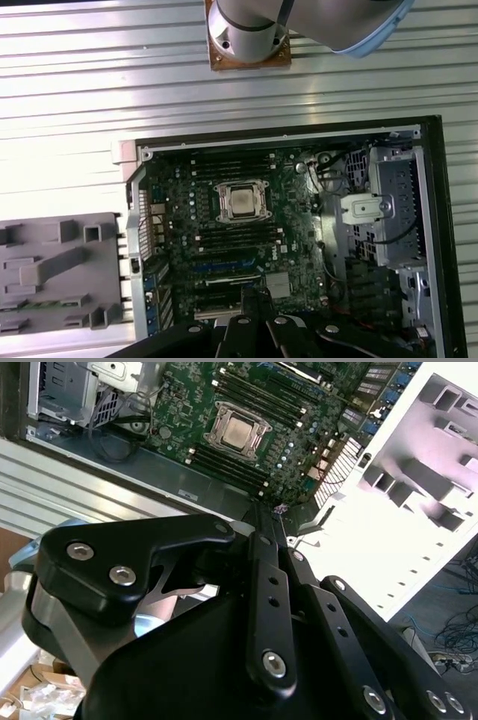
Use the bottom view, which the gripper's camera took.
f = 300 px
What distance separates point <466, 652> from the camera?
2.009 m
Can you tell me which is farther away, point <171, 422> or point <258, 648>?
point <171, 422>
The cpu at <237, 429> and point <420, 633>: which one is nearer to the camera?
the cpu at <237, 429>
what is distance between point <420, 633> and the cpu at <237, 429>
2.051 m
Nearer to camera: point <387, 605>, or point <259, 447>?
point <259, 447>
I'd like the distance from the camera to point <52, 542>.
0.072 m
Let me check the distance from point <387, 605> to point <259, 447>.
0.509 m
